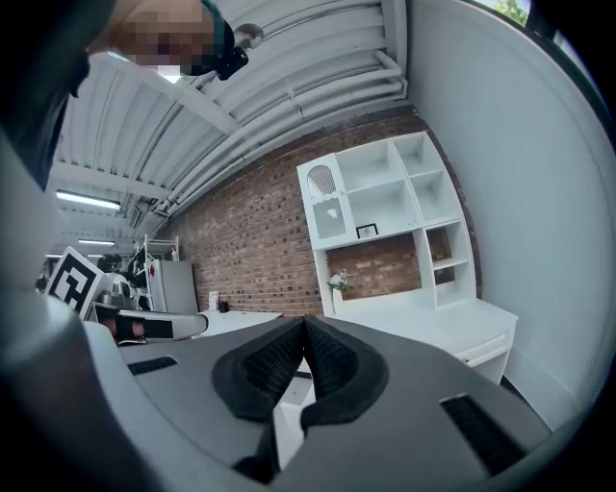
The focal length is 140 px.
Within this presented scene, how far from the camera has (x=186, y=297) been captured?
1652mm

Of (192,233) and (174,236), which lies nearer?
(192,233)

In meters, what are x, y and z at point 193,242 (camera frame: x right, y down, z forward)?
(-1.763, 0.006, 1.947)

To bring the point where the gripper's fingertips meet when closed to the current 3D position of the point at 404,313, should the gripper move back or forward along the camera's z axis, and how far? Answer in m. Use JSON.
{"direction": "forward", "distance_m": 0.623}

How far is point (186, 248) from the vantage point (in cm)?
204.6

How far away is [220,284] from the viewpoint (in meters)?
1.65

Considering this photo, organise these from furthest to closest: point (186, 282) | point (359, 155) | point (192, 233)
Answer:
point (192, 233) → point (186, 282) → point (359, 155)

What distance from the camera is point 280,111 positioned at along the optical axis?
992 millimetres

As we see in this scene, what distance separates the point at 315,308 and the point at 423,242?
3.190 ft

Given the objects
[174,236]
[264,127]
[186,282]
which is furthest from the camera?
[174,236]

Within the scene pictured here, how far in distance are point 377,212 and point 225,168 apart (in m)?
1.74

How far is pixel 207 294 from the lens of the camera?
1752 mm

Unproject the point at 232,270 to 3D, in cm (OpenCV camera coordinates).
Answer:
(-87.0, 33.2, 158.3)

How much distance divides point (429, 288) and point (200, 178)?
2.56 meters

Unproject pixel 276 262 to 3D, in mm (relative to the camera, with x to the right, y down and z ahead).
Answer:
(-287, 198, 1371)

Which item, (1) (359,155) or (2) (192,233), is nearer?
(1) (359,155)

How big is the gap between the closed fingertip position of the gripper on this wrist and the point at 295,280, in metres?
1.22

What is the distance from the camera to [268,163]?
1.50 meters

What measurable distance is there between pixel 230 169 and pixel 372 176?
1.69m

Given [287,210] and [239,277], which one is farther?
[239,277]

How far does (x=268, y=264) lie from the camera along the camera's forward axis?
1404 millimetres

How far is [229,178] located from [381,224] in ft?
6.22

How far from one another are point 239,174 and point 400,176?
1764 mm

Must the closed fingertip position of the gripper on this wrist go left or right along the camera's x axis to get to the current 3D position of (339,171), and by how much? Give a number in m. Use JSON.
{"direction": "right", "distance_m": 0.221}

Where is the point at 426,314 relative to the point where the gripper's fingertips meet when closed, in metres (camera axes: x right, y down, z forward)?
(0.679, 0.353, 0.519)

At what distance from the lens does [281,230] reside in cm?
137.4

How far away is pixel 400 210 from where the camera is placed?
94.5cm
